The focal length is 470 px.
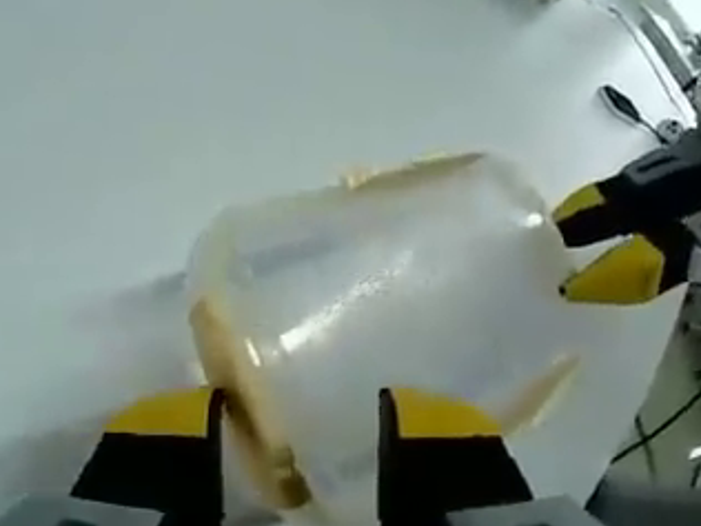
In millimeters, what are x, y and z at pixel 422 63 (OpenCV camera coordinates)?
(63, -164, 364)

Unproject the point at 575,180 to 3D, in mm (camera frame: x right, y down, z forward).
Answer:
(232, -75, 439)

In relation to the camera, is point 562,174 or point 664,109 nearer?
point 562,174

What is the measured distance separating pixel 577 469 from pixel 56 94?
39.7cm

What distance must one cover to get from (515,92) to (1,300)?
468mm

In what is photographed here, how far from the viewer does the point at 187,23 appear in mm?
245

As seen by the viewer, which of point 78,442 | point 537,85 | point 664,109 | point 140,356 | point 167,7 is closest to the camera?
point 78,442

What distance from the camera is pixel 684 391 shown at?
2264 millimetres

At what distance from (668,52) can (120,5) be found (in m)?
3.295

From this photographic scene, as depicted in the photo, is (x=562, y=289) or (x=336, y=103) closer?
(x=562, y=289)

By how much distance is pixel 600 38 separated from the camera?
2.699 ft

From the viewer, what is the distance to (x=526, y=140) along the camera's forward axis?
410 millimetres

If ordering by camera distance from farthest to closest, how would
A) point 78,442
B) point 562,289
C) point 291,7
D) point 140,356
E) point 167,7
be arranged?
point 291,7
point 167,7
point 562,289
point 140,356
point 78,442

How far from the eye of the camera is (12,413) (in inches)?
5.31

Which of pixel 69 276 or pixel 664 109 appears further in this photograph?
pixel 664 109

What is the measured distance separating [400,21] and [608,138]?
0.363 m

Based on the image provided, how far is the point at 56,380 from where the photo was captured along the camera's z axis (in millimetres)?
150

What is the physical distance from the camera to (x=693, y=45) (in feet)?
8.669

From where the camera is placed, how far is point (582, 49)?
68.4 cm

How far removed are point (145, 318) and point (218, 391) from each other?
80 mm

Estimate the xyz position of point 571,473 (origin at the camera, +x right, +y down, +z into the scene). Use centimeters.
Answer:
(15.5, 15.4, 28.3)

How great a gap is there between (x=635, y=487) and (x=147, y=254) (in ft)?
1.202

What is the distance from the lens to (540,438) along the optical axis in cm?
27.7
